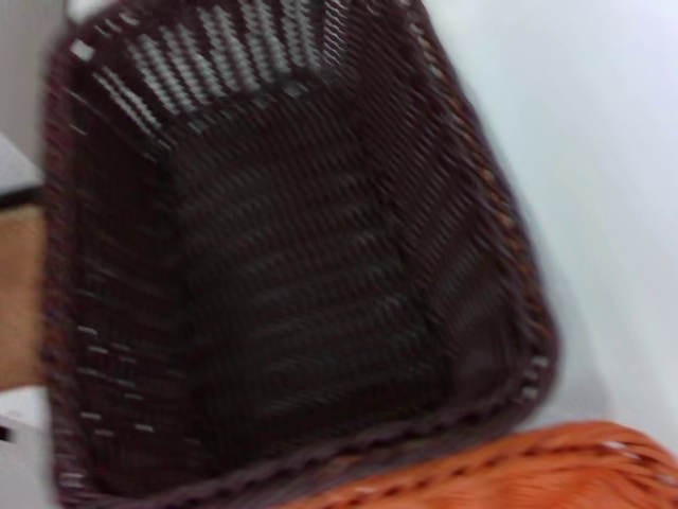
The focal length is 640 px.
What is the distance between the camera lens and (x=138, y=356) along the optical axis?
36.6 cm

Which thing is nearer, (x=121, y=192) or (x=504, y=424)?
(x=504, y=424)

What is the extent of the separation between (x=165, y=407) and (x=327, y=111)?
235 mm

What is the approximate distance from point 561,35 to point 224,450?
1.184 feet

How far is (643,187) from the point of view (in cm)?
39.8

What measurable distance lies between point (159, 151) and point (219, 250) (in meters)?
0.10

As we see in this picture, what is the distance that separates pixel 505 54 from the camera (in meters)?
0.46

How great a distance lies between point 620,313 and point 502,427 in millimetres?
143

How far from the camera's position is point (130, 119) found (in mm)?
467

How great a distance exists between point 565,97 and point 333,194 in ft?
0.56

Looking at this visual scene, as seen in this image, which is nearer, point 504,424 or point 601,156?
point 504,424

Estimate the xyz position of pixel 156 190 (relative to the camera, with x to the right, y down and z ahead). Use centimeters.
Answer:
(-13.6, -4.7, 46.1)

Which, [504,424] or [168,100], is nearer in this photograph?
[504,424]

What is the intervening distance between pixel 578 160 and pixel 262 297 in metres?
0.22

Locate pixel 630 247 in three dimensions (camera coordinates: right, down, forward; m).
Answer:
(0.169, -0.005, 0.384)

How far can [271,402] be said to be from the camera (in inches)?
15.22

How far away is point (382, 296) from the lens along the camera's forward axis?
40.2 cm

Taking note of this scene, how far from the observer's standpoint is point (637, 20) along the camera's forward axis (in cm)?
45.3

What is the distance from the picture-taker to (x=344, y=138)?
457 millimetres

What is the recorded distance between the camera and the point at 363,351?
0.39 meters

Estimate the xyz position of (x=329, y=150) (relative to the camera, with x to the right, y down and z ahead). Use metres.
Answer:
(-0.012, -0.075, 0.456)
